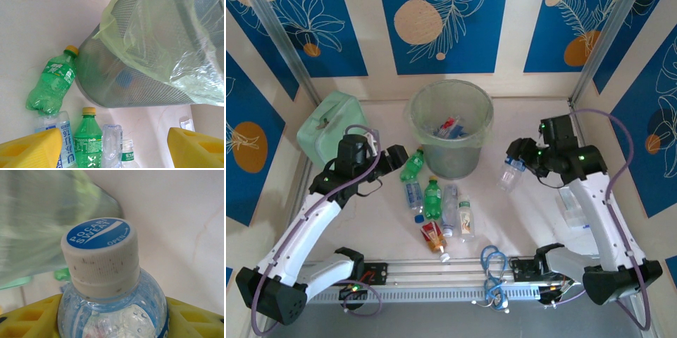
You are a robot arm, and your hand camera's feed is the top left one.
Question: Do you know how wide the green Sprite bottle at [52, 85] is? Roughly is fine.
Answer: My estimate is 2 in.

